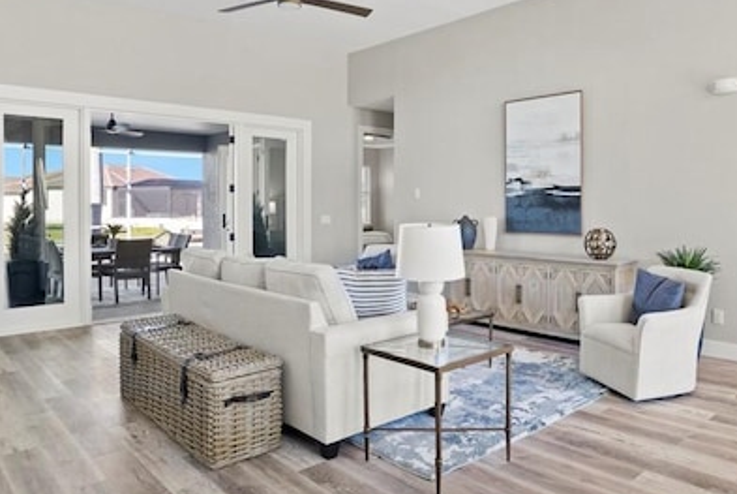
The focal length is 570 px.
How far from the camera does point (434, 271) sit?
279 cm

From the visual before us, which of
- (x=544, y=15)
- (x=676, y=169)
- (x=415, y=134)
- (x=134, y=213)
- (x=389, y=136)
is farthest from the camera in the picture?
(x=134, y=213)

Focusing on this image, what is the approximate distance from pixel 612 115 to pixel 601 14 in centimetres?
96

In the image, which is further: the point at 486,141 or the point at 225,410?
the point at 486,141

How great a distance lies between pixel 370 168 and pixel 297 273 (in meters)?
8.41

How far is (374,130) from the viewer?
8412mm

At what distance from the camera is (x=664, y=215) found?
4701mm

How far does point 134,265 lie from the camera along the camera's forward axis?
7.60 meters

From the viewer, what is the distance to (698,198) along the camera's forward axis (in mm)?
4467

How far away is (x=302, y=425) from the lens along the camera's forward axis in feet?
10.1

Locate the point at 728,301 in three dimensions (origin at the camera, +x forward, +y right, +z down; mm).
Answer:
(4342, 2891, 437)

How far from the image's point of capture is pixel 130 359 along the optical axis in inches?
152

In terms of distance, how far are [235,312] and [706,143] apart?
385cm

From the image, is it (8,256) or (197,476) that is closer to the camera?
(197,476)

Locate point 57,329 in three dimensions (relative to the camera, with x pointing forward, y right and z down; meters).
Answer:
(6.18, -3.03, 0.78)

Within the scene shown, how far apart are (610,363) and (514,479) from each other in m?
1.44

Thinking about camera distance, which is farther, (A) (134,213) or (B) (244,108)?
(A) (134,213)

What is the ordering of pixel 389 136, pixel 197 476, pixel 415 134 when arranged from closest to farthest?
pixel 197 476
pixel 415 134
pixel 389 136

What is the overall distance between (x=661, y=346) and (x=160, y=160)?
11.2 meters

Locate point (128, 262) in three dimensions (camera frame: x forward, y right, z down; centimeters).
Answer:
(756, -293, 15)

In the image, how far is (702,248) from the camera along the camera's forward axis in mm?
4470

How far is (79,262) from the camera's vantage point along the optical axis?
6.34m

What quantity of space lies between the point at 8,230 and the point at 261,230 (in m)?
2.68
